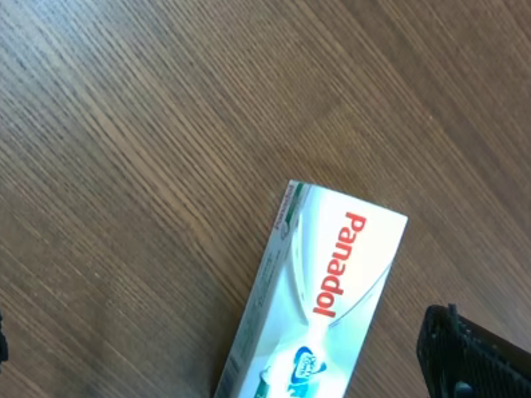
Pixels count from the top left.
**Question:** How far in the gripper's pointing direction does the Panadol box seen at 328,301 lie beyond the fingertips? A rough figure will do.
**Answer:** 8 centimeters from the fingertips.

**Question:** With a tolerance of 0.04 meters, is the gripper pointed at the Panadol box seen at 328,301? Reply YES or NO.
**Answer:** NO

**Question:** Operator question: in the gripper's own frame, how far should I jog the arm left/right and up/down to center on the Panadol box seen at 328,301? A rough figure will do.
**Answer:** Shift 5 centimeters to the right and 6 centimeters down.

